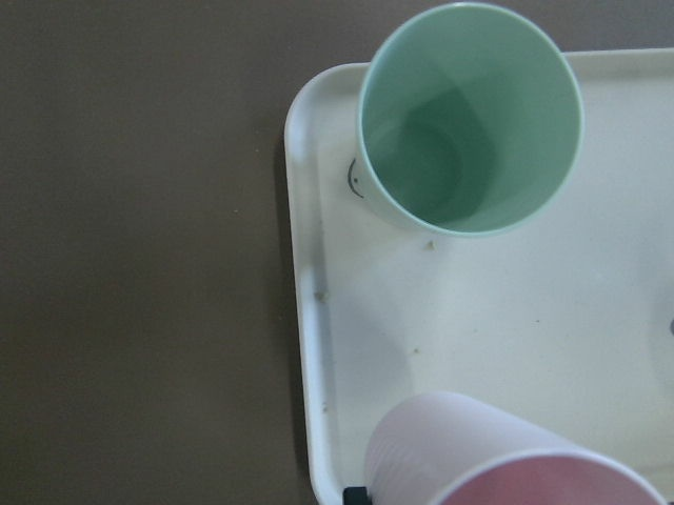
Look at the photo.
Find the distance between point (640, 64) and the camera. 25.1 centimetres
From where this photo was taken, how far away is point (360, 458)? 23.4 centimetres
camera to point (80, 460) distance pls 22.5 centimetres
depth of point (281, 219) 23.7 centimetres
